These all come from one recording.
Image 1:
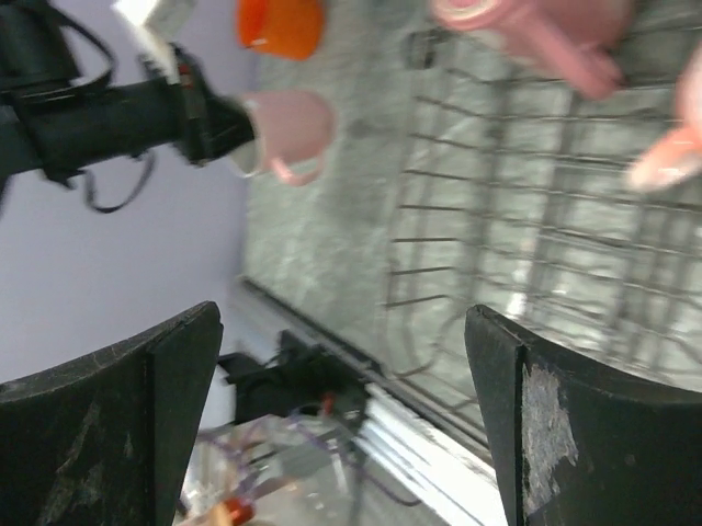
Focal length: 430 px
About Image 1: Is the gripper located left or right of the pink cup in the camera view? Left
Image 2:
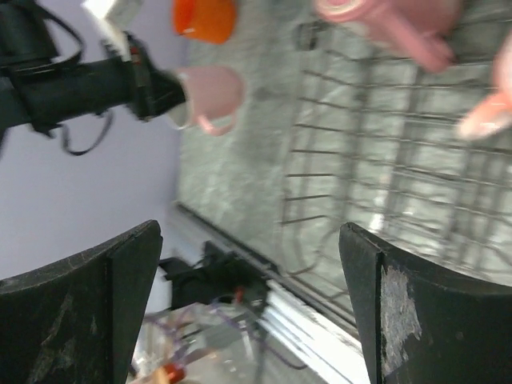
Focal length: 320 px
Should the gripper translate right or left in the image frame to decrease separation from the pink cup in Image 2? Right
